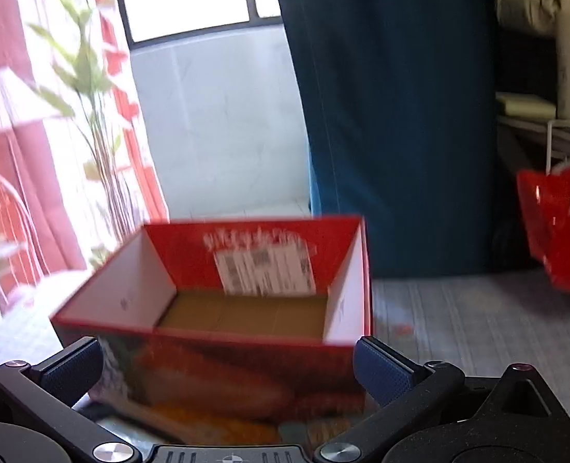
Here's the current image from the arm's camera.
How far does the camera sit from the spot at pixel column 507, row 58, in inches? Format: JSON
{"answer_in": 20.9}
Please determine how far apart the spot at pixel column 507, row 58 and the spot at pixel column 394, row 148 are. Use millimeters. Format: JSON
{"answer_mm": 302}
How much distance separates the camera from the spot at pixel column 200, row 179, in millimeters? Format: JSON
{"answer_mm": 2129}
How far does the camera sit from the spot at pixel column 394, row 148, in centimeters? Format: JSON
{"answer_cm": 49.5}
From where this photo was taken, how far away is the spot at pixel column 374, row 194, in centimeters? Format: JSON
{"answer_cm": 53.4}
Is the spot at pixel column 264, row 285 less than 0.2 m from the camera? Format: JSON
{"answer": false}
